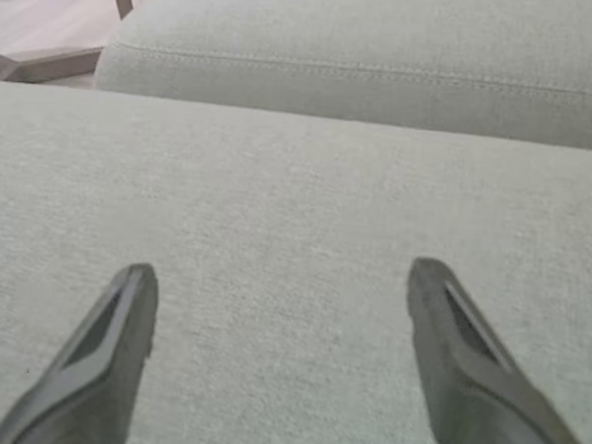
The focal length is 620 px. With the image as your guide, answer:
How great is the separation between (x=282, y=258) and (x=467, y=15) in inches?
14.70

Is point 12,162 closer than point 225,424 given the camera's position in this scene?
No

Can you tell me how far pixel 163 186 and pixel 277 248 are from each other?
7.8 centimetres

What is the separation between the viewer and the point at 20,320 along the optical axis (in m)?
0.231

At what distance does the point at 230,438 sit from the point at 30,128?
0.258 meters

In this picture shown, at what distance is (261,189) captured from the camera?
0.984 feet

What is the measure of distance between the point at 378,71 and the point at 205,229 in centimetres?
29.6

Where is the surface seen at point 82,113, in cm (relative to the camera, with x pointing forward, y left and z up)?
(38.9, 13.5, 6.9)

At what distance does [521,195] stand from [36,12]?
1681mm

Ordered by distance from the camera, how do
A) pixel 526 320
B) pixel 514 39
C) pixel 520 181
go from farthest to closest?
pixel 514 39
pixel 520 181
pixel 526 320

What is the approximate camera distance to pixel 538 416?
7.5 centimetres

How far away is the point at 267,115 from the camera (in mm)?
380

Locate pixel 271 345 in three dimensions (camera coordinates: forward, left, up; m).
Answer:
(0.217, 0.009, -0.043)

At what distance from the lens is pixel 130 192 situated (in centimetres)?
30.1

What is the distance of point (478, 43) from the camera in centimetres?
51.3

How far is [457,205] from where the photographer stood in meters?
0.286

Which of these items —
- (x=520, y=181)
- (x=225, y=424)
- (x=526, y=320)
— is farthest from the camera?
(x=520, y=181)

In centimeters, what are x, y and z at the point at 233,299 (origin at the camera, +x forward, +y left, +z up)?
(23.6, 2.4, -2.9)

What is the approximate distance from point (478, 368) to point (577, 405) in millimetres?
134

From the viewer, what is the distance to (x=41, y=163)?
1.078ft

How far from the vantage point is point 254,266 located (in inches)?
9.88

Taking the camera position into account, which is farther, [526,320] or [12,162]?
[12,162]

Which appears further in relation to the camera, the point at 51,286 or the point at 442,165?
the point at 442,165
